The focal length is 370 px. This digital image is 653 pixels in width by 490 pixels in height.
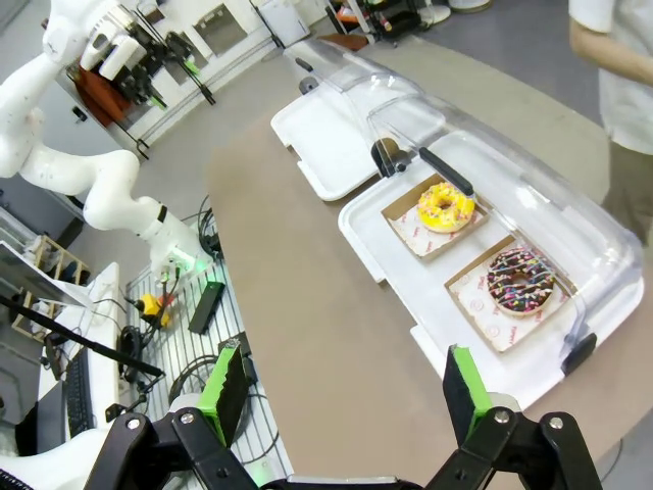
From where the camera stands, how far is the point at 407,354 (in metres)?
0.502

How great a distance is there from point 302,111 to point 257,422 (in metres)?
0.799

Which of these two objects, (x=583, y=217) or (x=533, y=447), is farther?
(x=583, y=217)

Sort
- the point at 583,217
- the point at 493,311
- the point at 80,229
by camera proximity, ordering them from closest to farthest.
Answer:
the point at 583,217 → the point at 493,311 → the point at 80,229

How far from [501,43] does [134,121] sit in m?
3.407

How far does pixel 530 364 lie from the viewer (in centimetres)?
39.2

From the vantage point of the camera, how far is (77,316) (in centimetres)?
121.4

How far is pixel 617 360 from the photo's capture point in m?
0.352

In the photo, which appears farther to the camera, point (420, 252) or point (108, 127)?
point (108, 127)

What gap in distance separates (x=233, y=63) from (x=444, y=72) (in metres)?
2.201

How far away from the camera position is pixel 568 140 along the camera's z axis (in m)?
1.557

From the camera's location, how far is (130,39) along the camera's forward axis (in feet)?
1.453

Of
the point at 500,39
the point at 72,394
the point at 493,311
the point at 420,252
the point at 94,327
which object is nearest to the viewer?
the point at 493,311

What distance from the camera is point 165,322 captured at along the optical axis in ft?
3.310

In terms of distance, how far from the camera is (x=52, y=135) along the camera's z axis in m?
2.593

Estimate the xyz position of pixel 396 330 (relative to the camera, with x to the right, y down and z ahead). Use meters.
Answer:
(0.102, 0.114, 0.530)

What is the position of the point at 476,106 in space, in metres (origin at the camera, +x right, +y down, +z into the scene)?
(0.892, -0.868, 1.963)

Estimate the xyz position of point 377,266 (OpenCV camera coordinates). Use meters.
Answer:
(0.078, 0.023, 0.574)

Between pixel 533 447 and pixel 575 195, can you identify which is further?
pixel 575 195

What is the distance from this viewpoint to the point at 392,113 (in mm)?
509

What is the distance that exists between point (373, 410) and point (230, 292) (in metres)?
0.587

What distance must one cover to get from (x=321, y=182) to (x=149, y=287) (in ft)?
2.484
